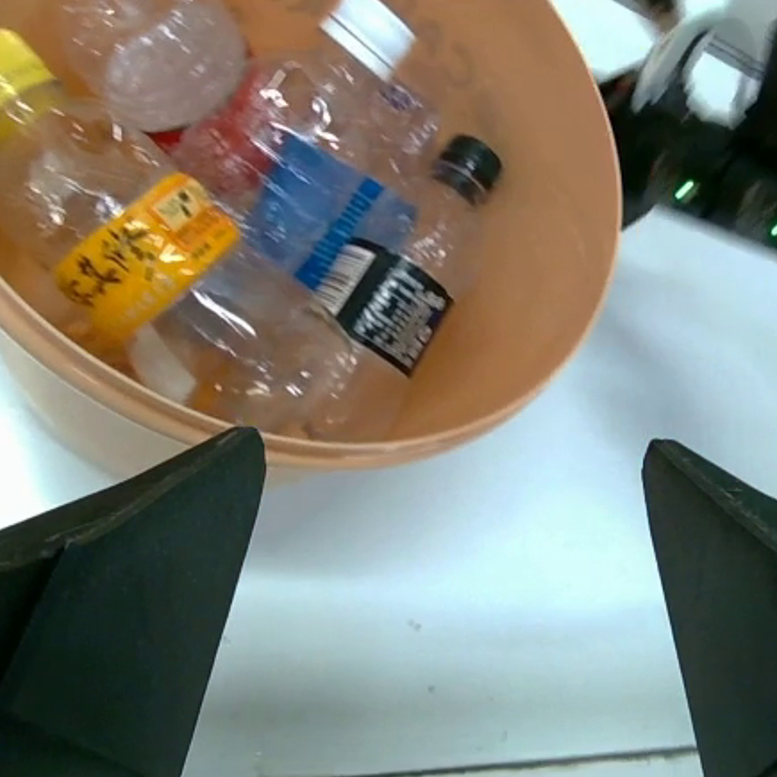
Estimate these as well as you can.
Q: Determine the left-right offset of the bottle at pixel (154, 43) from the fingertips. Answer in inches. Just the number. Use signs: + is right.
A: -4.6
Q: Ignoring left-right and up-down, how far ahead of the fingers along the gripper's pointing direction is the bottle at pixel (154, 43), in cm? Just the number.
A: 17.7
